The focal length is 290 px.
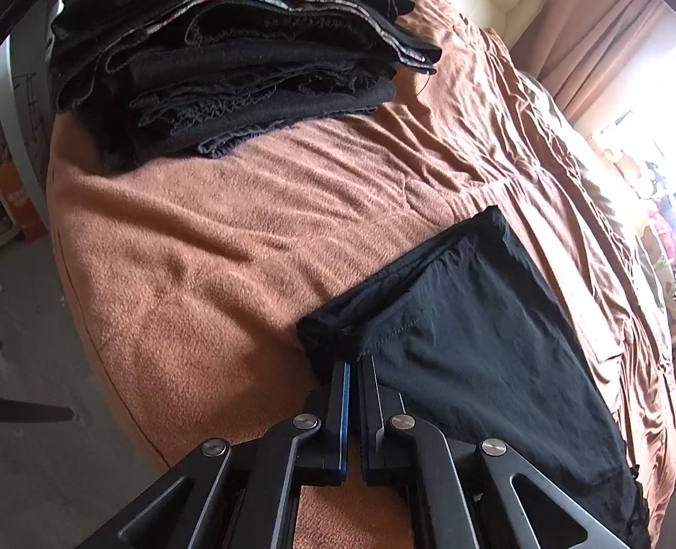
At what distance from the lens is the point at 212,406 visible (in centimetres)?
10.6

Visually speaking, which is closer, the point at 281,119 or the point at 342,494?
the point at 342,494

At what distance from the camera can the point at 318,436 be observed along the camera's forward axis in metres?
0.073

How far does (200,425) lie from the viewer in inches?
3.95

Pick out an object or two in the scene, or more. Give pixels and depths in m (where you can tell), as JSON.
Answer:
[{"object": "floor", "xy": [14, 385]}, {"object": "brown bed blanket", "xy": [205, 266], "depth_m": 0.135}]

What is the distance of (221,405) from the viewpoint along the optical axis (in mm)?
108

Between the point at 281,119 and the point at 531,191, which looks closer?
the point at 281,119

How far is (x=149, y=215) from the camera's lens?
12.9 cm

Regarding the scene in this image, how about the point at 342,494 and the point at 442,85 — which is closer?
the point at 342,494

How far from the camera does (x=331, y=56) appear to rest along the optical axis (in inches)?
6.63

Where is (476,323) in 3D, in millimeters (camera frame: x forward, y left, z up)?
(184, -95, -33)

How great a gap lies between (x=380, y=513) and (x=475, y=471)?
0.264ft

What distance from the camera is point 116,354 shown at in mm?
100

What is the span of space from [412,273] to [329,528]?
15.5 centimetres

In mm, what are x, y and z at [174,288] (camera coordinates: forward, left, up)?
(124, 77, -6)

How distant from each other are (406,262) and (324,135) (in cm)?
14.6

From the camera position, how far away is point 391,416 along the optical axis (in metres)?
0.080

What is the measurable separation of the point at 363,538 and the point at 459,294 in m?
0.163
